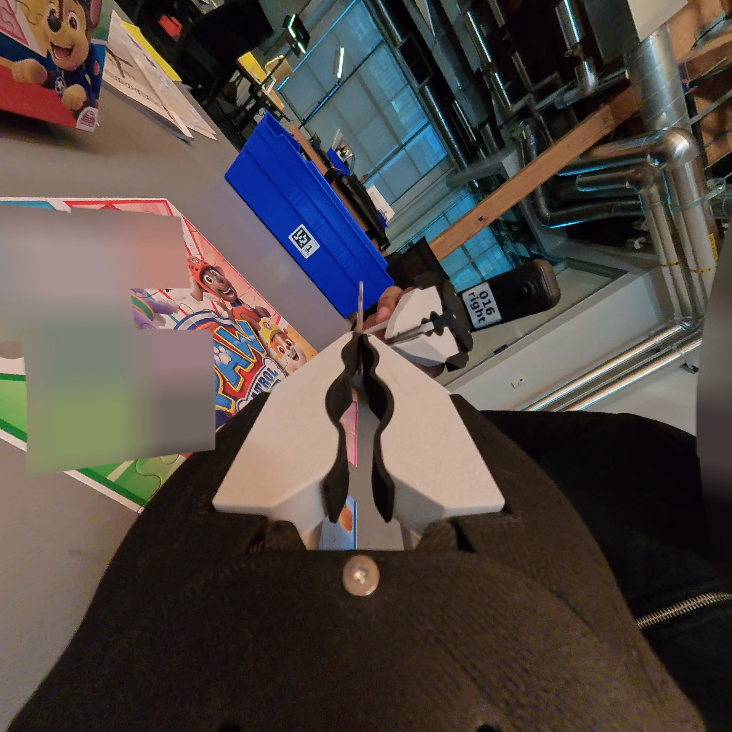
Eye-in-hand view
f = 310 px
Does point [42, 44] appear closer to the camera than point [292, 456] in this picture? no
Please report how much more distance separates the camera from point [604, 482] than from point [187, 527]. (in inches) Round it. 10 inches
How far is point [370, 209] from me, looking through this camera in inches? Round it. 64 inches
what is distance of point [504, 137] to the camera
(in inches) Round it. 159 inches
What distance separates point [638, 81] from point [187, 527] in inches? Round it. 127 inches
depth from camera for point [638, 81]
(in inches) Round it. 78 inches
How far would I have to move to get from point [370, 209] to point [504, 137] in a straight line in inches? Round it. 146 inches
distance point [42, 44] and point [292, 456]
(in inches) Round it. 10 inches
